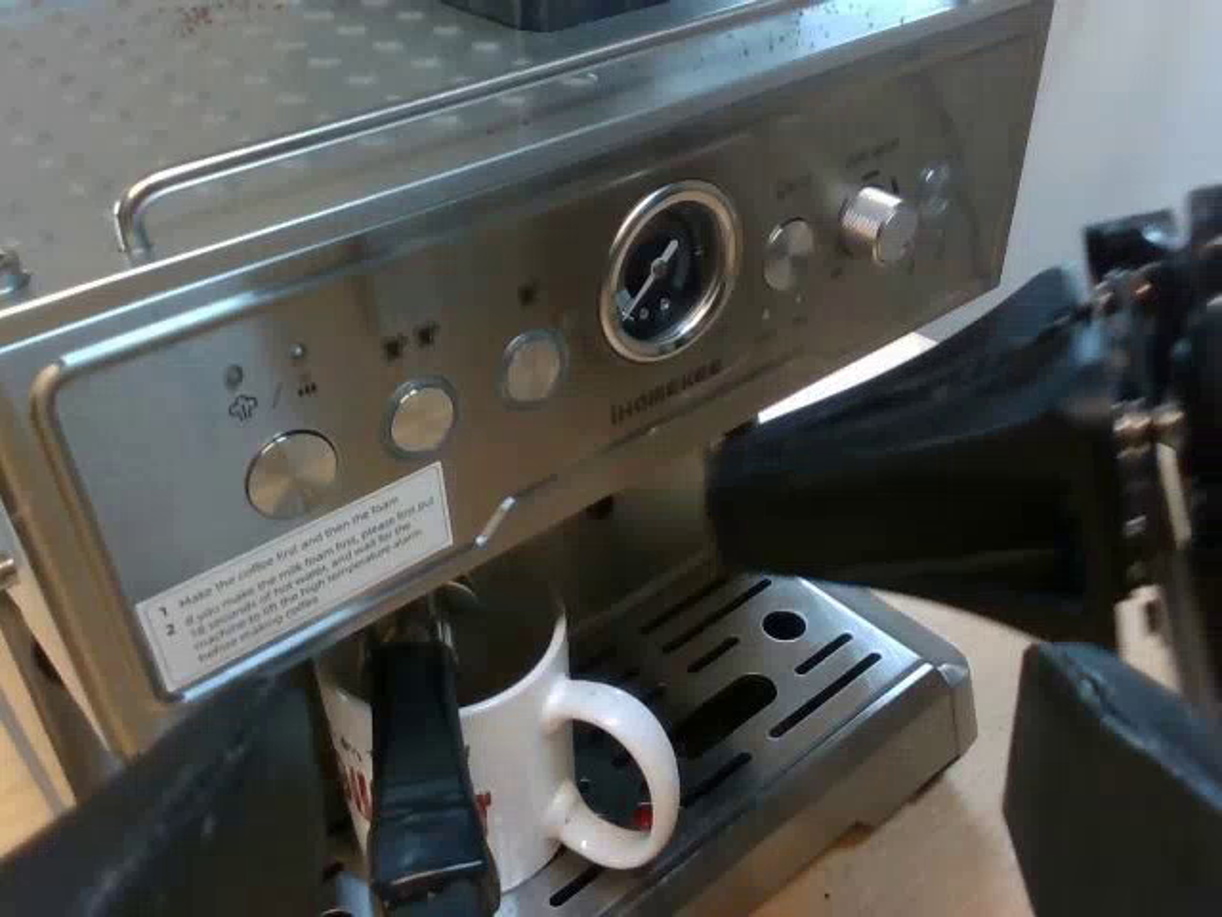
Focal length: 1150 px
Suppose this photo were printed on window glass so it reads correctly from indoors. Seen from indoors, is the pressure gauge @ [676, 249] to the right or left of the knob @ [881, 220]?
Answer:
left
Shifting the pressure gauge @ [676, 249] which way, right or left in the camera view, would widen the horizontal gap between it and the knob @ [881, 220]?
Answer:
left
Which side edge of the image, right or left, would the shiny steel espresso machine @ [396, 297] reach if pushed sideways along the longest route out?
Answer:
right
